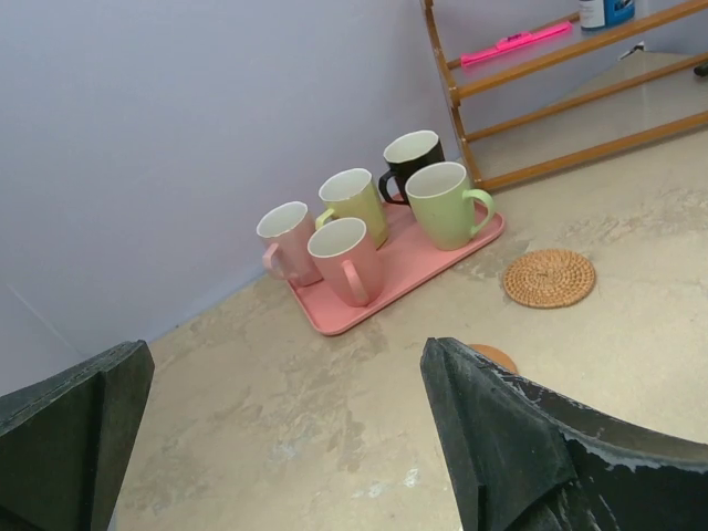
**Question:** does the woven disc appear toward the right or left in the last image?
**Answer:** right

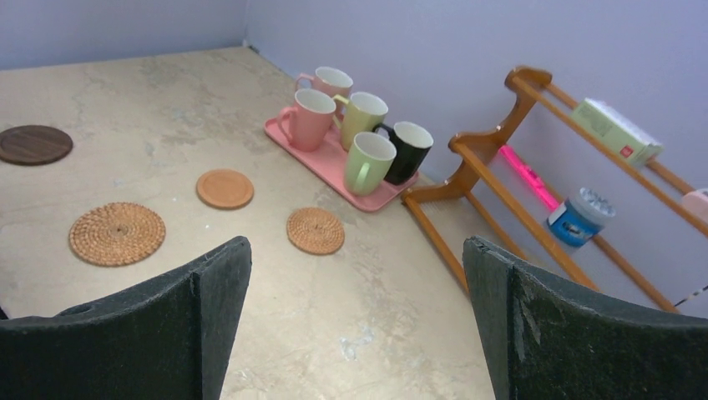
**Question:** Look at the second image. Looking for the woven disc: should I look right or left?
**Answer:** left

